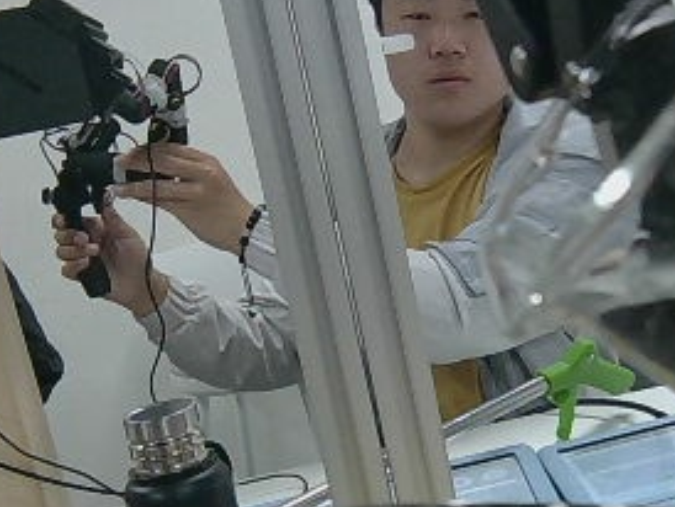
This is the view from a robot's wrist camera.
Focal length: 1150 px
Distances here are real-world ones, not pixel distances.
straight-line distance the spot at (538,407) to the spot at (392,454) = 728mm
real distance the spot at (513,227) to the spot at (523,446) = 937mm
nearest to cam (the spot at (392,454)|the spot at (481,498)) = The spot at (392,454)
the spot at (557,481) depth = 992mm
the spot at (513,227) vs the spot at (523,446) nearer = The spot at (513,227)
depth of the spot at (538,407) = 1264mm
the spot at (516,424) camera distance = 1227mm
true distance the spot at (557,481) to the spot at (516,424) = 235mm
